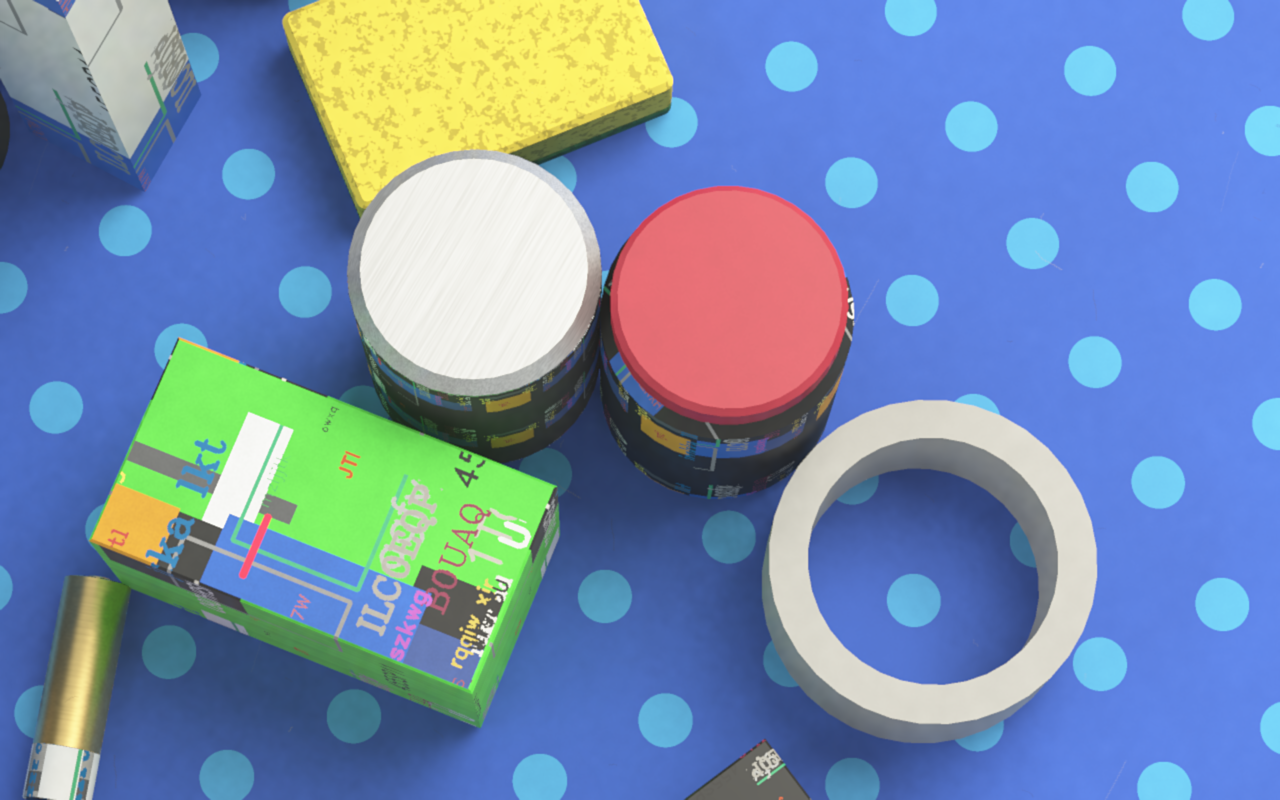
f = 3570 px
Query: Where along the depth axis is the spot at (1252,718), counting from the camera, in centimeters?
Result: 111.9
Query: What is the true 3D distance from the can at (479,302) to the spot at (1252,718), in centimeters?
Result: 28.5
Query: Is the battery at (77,689) more distant from the camera than 66 cm? Reply YES or NO.
Result: YES
Query: From the battery at (77,689), how far is the jar at (723,341), in centimeters?
Result: 23.5
Query: What is the Euclidean distance between the spot at (472,206) and the spot at (1035,217), in centimeters?
Result: 21.1
